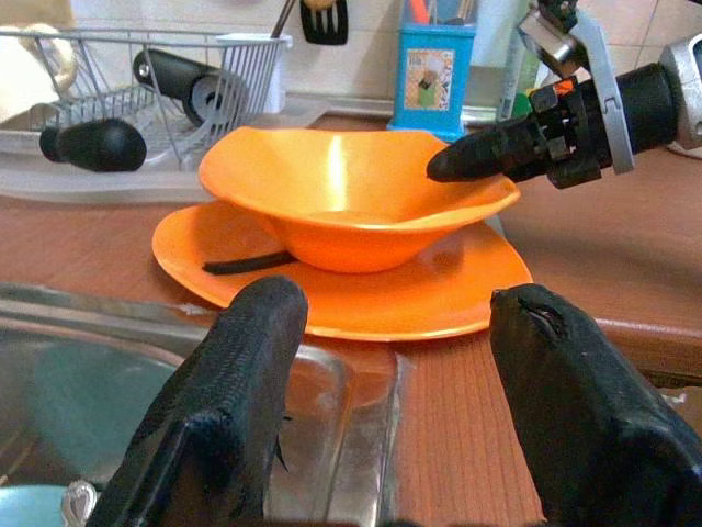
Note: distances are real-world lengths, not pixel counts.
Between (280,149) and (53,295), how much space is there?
0.584 ft

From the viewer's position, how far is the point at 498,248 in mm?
303

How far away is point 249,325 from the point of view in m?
0.077

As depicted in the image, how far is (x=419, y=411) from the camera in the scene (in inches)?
7.59

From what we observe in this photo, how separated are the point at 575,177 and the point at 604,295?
0.267ft

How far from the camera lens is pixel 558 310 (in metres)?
0.082

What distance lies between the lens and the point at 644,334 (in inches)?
10.25

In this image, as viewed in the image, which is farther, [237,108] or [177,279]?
[237,108]

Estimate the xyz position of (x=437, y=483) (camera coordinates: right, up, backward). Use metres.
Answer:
(0.031, -0.082, -0.164)

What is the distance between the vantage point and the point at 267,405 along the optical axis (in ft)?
0.237

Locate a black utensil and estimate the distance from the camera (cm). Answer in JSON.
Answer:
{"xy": [247, 265], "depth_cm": 26.9}

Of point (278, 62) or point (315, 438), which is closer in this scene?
point (315, 438)

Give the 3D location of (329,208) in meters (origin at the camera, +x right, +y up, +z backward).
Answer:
(-0.019, 0.043, -0.345)

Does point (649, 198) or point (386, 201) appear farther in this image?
point (649, 198)

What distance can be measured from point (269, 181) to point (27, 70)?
27.9 centimetres

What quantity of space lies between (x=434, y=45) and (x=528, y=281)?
45.1 cm

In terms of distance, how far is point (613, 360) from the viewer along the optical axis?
6.9 cm

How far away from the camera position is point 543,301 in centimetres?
8.6
